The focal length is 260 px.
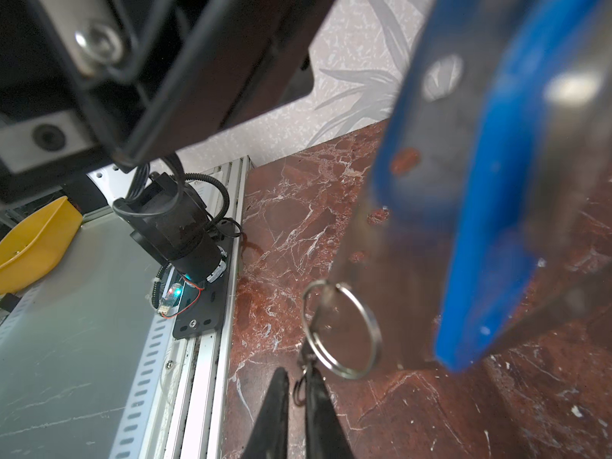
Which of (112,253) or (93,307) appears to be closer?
(93,307)

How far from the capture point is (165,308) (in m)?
0.37

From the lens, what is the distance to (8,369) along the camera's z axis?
0.39 meters

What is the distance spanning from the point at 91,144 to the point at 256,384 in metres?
0.27

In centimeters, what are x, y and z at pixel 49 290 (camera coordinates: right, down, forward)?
(-52.8, 11.6, 50.2)

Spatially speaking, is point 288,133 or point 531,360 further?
point 288,133

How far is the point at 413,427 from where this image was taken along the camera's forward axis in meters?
0.21

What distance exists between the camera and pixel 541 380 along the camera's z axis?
21.2cm

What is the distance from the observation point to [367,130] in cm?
53.4

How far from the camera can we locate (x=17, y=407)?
33.5 cm

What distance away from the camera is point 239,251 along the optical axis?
413mm

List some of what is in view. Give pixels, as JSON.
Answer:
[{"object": "split ring", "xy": [372, 326]}]

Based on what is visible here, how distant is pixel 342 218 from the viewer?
393mm

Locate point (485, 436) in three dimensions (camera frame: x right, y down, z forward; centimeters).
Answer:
(13.4, 14.5, 20.0)

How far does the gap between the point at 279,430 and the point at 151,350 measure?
35.4 cm

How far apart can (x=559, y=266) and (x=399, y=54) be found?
0.45 meters

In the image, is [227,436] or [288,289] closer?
[227,436]

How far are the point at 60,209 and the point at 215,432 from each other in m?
0.66
